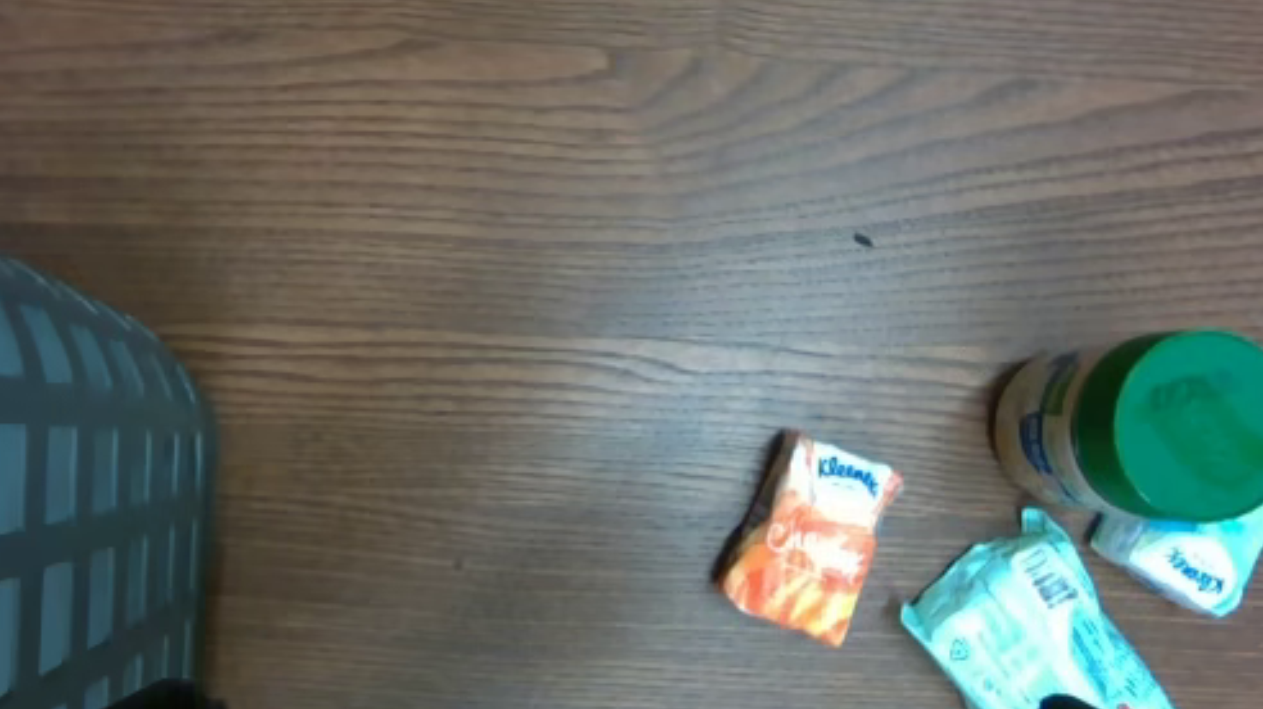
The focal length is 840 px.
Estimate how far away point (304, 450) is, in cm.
34.9
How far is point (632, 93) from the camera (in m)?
0.353
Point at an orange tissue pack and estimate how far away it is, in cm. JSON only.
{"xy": [815, 535], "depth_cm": 32.5}
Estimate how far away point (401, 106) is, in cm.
34.9
